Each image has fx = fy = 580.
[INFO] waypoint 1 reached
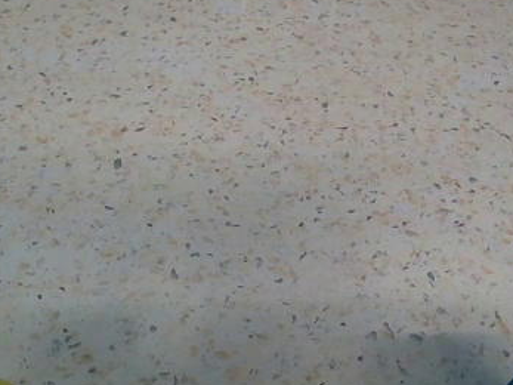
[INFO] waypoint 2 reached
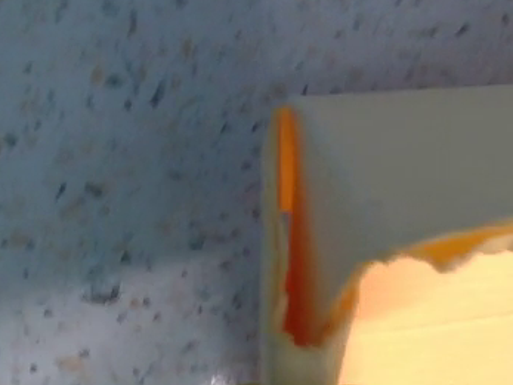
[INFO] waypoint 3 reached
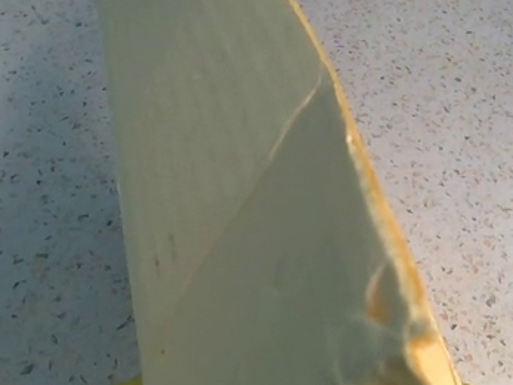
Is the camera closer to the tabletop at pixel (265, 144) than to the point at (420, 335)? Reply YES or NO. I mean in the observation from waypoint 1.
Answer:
NO
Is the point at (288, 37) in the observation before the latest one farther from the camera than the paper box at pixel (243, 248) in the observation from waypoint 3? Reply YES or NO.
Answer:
YES
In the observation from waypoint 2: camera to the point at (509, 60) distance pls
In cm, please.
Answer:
11.5 centimetres
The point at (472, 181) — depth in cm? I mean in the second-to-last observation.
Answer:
7.2 centimetres
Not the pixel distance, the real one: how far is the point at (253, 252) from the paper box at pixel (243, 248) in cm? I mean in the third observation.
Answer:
0.2 centimetres
